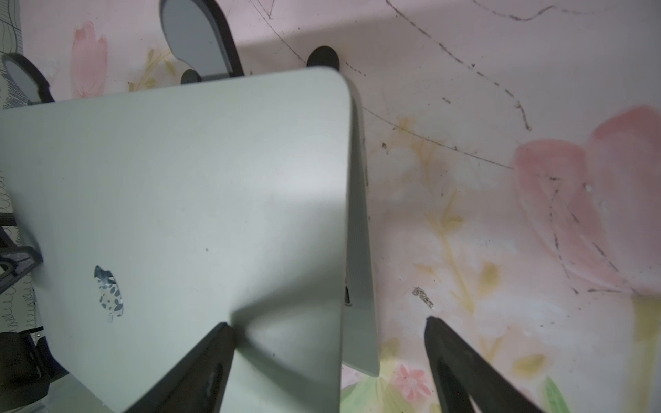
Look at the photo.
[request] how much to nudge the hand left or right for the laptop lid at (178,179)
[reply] 6.9 cm left.
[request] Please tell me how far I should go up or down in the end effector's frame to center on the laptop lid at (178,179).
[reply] 4.9 cm up.
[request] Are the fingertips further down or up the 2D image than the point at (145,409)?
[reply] Up.
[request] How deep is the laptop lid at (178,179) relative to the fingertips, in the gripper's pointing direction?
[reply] 3.6 cm.
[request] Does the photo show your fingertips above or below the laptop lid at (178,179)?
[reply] Below.
